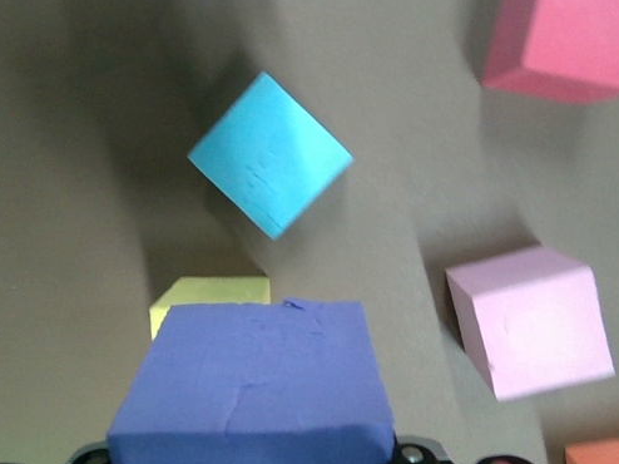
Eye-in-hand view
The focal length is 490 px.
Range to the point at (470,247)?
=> 30.7 centimeters
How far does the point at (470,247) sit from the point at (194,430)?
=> 23.9 centimeters
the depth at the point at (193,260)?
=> 31.3 centimeters
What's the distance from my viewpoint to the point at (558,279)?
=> 25.0 centimeters
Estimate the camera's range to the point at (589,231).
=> 30.4 centimeters
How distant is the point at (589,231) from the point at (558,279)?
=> 7.6 centimeters
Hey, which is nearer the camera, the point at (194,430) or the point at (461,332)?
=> the point at (194,430)
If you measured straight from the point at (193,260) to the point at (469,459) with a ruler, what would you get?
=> 23.0 centimeters
